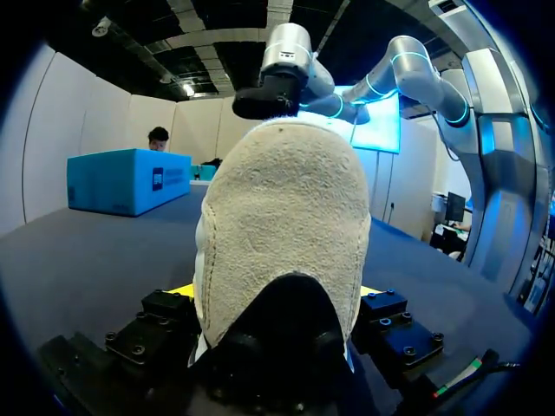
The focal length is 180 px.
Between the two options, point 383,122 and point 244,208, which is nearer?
point 244,208

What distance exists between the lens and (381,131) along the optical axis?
132.5 cm

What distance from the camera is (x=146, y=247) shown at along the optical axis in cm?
19.6

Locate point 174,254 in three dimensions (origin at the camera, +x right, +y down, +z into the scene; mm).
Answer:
(-125, 52, 198)

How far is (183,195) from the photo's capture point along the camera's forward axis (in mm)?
579

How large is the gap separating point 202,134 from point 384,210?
2.759 metres

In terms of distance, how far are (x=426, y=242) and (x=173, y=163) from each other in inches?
129.38

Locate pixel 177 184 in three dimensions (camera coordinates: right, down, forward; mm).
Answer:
(-314, -89, 520)

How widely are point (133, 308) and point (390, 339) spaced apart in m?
0.166

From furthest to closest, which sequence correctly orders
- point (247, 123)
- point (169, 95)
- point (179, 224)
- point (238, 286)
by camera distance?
1. point (169, 95)
2. point (247, 123)
3. point (179, 224)
4. point (238, 286)

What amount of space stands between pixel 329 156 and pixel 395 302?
0.249ft

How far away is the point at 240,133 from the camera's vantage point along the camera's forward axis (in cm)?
225.8

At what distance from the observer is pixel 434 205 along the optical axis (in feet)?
6.755

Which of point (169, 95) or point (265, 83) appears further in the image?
point (169, 95)

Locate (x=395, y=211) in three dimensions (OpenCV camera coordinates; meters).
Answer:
(1.668, -0.017, 2.187)

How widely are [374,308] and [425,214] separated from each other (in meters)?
3.063

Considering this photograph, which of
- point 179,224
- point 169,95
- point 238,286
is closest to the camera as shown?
point 238,286

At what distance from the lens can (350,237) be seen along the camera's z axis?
0.219 feet

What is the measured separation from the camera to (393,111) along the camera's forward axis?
3.984 feet

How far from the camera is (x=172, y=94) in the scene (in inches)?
145.95

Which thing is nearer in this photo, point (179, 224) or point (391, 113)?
point (179, 224)

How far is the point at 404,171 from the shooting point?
6.749 feet

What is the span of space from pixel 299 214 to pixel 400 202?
8.923ft
